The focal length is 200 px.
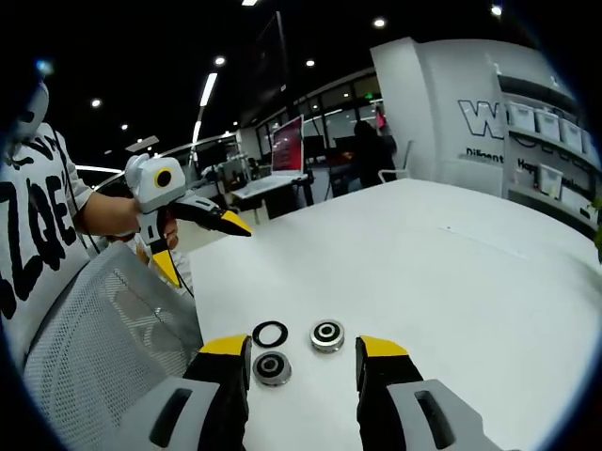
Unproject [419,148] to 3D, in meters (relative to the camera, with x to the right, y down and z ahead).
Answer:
(1.292, -1.001, 1.786)

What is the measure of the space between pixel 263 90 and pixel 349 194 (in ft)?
11.84

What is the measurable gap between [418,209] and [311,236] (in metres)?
0.37

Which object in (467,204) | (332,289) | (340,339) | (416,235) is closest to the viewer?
(340,339)

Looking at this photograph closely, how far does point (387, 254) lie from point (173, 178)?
0.39 meters

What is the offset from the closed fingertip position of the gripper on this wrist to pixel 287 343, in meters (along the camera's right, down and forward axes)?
(-0.025, 0.071, 0.101)

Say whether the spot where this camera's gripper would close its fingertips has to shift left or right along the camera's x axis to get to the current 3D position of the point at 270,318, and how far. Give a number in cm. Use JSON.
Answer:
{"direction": "left", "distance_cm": 5.3}

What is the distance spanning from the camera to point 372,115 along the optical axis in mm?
2707

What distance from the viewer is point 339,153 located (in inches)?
90.91

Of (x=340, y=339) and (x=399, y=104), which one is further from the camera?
(x=399, y=104)

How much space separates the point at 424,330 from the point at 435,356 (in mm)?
43

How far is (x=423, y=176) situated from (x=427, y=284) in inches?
82.50

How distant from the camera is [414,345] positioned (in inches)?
7.35

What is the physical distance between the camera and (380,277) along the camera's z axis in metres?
0.31

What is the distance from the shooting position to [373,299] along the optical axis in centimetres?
27.3

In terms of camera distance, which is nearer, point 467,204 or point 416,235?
point 416,235

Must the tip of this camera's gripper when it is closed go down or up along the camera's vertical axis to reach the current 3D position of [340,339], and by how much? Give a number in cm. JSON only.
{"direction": "down", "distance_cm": 5.3}

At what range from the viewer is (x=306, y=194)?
2.792 feet

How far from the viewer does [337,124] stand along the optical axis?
11.081ft

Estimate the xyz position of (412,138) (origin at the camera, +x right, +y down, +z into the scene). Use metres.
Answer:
(1.230, -1.137, 1.812)

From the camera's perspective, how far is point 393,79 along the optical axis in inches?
63.90

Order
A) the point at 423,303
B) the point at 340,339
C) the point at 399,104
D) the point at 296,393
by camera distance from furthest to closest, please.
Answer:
1. the point at 399,104
2. the point at 423,303
3. the point at 340,339
4. the point at 296,393

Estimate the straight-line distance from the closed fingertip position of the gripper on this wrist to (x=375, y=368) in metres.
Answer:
0.06

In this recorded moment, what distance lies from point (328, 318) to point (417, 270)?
18.3 centimetres

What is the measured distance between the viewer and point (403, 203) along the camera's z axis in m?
0.64

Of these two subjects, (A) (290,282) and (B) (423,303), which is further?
(A) (290,282)

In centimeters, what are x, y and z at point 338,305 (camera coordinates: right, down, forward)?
(4.9, 9.8, 27.5)
